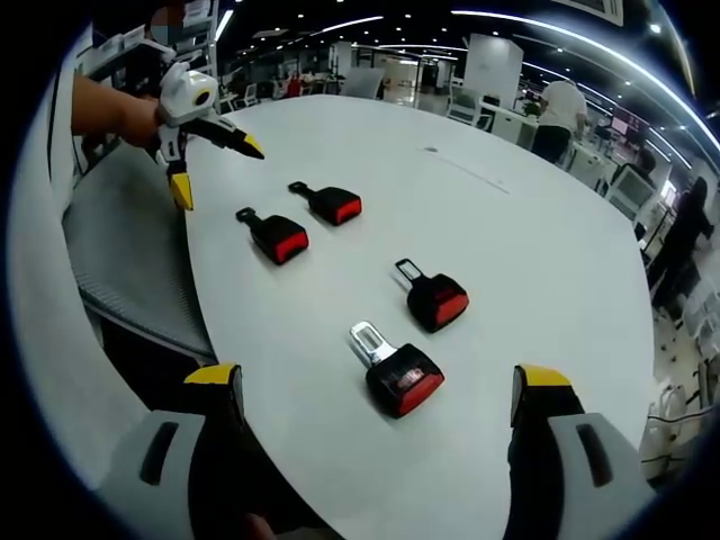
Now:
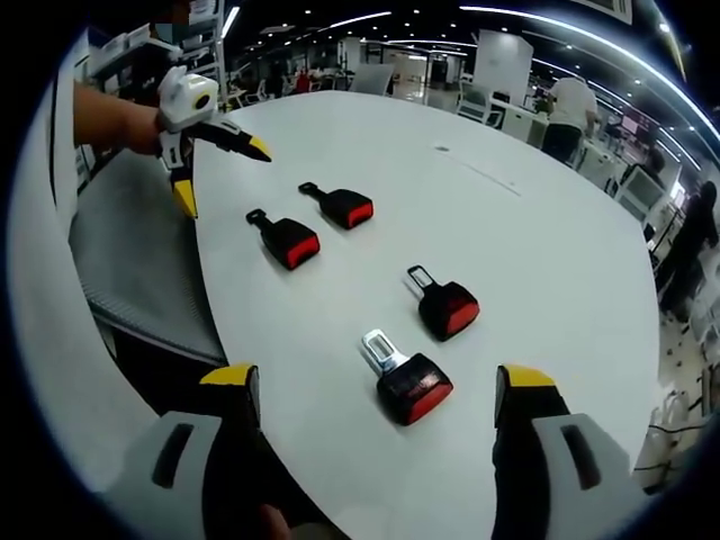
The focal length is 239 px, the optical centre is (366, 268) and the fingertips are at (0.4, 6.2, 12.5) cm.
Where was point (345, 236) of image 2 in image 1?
[334, 232]
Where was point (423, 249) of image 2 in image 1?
[411, 244]
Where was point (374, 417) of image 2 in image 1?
[363, 411]
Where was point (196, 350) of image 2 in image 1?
[184, 344]
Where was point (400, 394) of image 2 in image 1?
[390, 385]
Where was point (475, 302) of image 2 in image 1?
[464, 293]
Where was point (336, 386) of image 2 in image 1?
[325, 379]
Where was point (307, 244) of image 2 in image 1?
[296, 240]
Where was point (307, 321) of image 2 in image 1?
[295, 314]
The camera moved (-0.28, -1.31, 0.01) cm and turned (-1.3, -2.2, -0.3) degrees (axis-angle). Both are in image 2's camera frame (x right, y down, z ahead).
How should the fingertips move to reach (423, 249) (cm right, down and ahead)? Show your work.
Same point in image 1: (411, 244)
Lens distortion: small
With the camera's turn undone = (411, 244) rotated by (1.3, 2.2, 0.3) degrees = (421, 239)
Parallax in y = 239 - 249 = -10 px
Pixels from centre = 239 - 268 = -29 px
Depth = (focal length * move down - pixels from centre * move ahead) / parallax = (239 * (-1.31) - (-29) * 0.01) / (-10) = (-313.09 - (-0.29)) / (-10) = -312.8 / (-10) = 31.3 cm
Right of the camera ≈ 7.7 cm
Down from the camera ≈ -2.7 cm
Offset = (right, down, depth) - fingertips = (7.7, -2.7, 31.3) - (0.4, 6.2, 12.5) = (7.3, -8.9, 18.8) cm
Would the fingertips close on that exact spot? no
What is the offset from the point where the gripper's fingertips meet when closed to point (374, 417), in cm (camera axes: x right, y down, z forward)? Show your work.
Same point in image 1: (363, 411)
Lens distortion: too large to triangulate
Depth by eye ≈ 17.1 cm
Right of the camera ≈ 0.6 cm
Down from the camera ≈ 12.4 cm
Offset = (right, down, depth) - fingertips = (0.6, 12.4, 17.1) - (0.4, 6.2, 12.5) = (0.2, 6.2, 4.6) cm
Would the fingertips close on that exact spot? no
